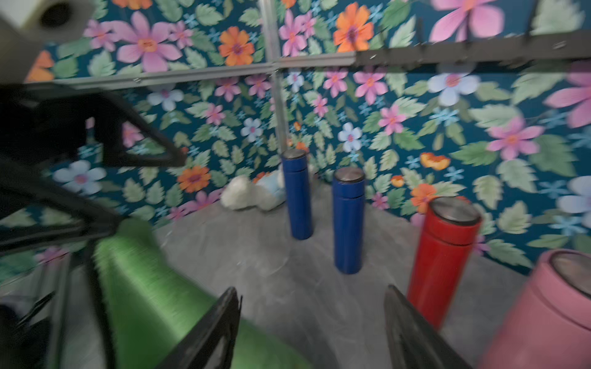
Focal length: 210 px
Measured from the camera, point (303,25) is 62.7 cm away.
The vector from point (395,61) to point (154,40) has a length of 61.7 cm.
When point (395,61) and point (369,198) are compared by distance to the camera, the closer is point (395,61).
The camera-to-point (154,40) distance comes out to 55.3 cm.
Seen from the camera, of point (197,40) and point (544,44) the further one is point (197,40).
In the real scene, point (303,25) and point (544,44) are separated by 54.5 cm, point to point.
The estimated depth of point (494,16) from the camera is 33.6 cm.
